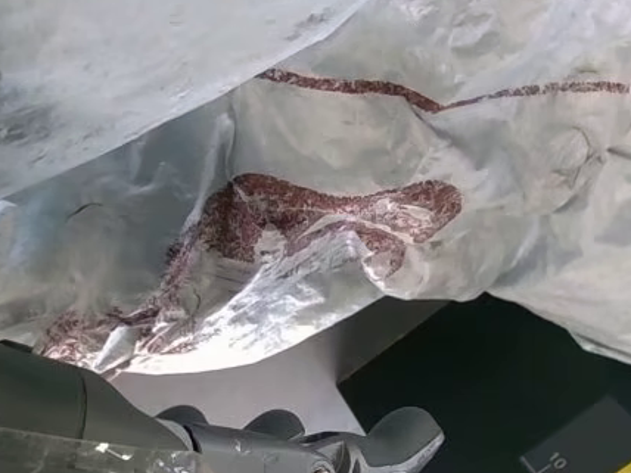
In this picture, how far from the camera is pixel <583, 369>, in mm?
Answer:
285
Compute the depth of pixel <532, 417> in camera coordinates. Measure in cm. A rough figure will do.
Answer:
28
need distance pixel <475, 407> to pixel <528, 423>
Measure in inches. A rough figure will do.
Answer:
1
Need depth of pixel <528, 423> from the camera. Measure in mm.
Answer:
281
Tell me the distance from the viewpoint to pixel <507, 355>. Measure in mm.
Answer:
305
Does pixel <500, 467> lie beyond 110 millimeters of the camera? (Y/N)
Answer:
Y
